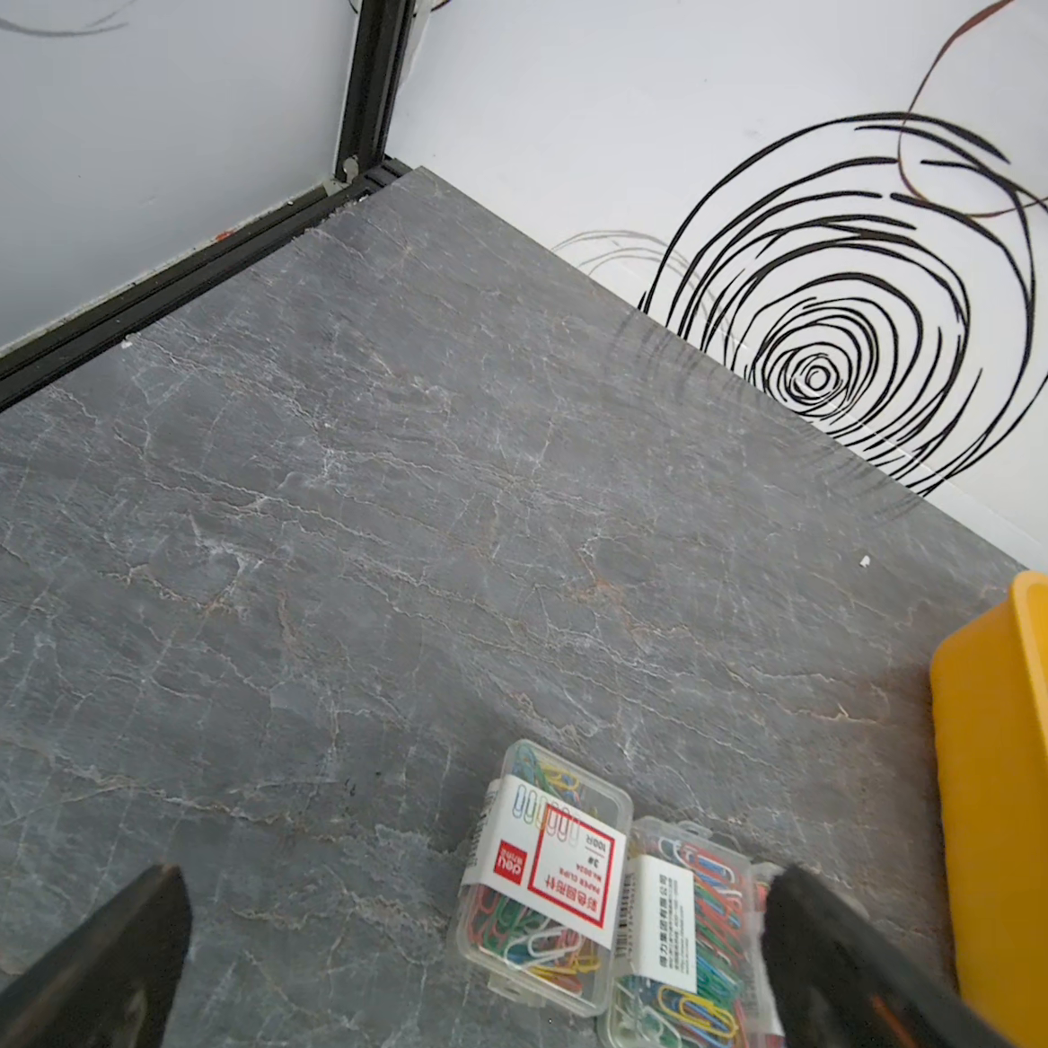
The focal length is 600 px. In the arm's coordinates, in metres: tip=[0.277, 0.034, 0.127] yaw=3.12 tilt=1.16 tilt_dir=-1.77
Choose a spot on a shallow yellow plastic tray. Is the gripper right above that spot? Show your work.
Shallow yellow plastic tray: at (1036, 963)
Spot straight below the gripper: (328, 963)
Error right in the image ≈ 0.256 m
Error up in the image ≈ 0.003 m
Image right, in the arm's axes = (cos(yaw), sin(yaw)) = (cos(3.12), sin(3.12)) = (-1.000, 0.022)
Image up, in the arm's axes = (-sin(yaw), cos(yaw)) = (-0.022, -1.000)
Move = error right · image right + error up · image up = 0.256 · (-1.000, 0.022) + 0.003 · (-0.022, -1.000) = (-0.256, 0.003) m
New position = tip + move = (0.277, 0.034) + (-0.256, 0.003) = (0.021, 0.037) m
Length of the move = √((-0.256)² + 0.003²) = 0.256 m
Lined up (within 0.02 m)? 0.256 ≥ 0.02, so no
